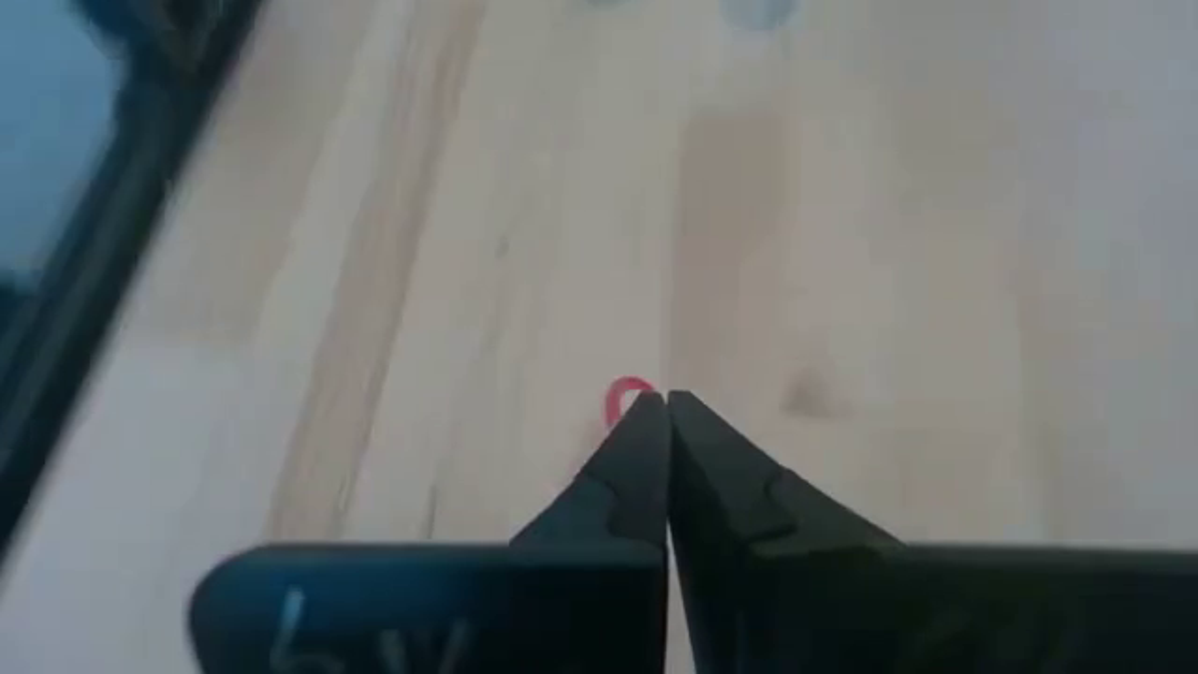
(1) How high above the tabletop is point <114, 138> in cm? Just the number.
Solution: 0.0
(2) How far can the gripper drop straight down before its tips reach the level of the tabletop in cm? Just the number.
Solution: 8.9
